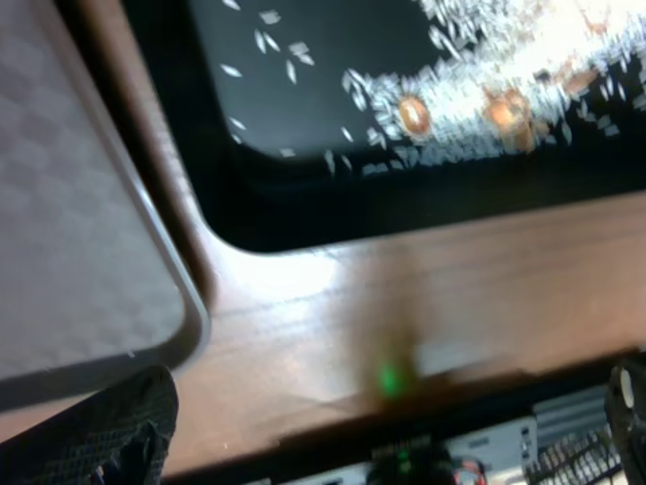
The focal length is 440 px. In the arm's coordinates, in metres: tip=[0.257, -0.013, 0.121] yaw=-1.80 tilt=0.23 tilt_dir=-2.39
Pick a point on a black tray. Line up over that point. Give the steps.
Black tray: pixel (285, 201)
Where the gripper would land: (330, 167)
Offset right in the picture ≈ -0.022 m
Offset up in the picture ≈ -0.013 m
Picture right, in the arm's axes = (cos(yaw), sin(yaw)) = (cos(-1.80), sin(-1.80)) = (-0.227, -0.974)
Picture up, in the arm's axes = (-sin(yaw), cos(yaw)) = (0.974, -0.227)
Move = offset right × picture right + offset up × picture up = -0.022 × (-0.227, -0.974) + (-0.013) × (0.974, -0.227) = (-0.008, 0.024) m
New position = tip + move = (0.257, -0.013) + (-0.008, 0.024) = (0.249, 0.011) m
Distance to move = √((-0.008)² + 0.024²) = 0.025 m
Already lined up (within 0.02 m)? 0.025 ≥ 0.02, so no
